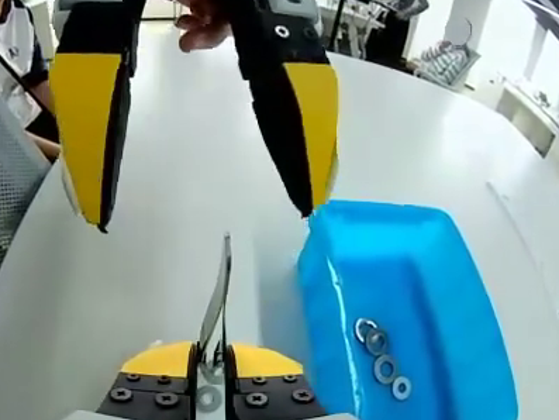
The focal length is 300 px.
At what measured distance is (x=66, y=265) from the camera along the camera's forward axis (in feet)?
0.52

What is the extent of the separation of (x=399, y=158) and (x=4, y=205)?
0.43 metres

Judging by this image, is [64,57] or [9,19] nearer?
[64,57]

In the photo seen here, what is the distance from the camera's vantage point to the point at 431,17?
3.09 m

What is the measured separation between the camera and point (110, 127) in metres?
0.07

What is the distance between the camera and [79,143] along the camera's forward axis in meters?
0.06

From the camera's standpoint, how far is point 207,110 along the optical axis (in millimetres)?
333

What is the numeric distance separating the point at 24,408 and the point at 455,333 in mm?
277

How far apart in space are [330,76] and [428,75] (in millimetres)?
2119

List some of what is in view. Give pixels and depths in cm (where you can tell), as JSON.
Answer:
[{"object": "tweezers", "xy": [217, 282]}, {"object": "container", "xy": [424, 276], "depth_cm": 21.6}]

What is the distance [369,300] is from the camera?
0.653ft

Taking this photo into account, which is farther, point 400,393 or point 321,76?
point 400,393

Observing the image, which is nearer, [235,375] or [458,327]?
[235,375]

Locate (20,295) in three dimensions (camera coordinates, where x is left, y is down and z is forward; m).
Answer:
(0.164, 0.058, 0.133)

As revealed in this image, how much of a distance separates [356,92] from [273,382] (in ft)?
1.64

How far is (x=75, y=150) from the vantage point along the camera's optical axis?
2.39 inches

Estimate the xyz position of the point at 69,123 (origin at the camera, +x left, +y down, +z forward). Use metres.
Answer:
(0.052, -0.023, 0.059)

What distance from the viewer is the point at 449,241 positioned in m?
0.20
